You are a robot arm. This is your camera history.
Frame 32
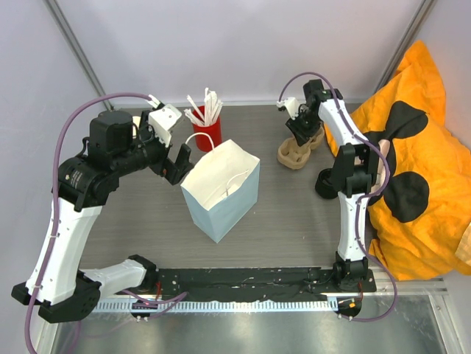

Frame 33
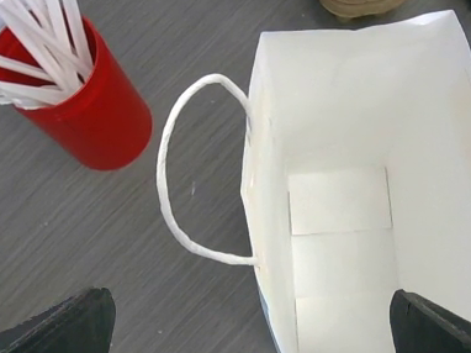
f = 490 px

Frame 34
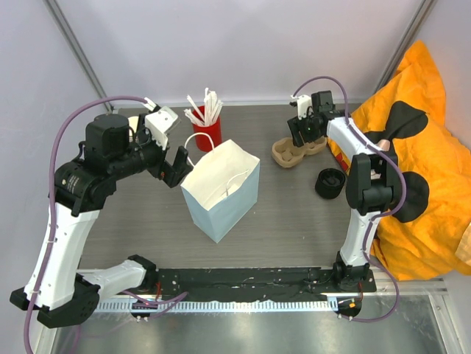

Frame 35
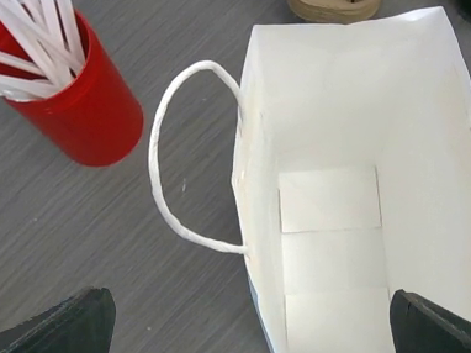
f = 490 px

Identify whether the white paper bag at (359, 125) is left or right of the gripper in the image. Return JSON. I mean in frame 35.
{"value": "right"}
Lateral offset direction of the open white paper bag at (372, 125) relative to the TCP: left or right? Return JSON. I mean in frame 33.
{"value": "right"}
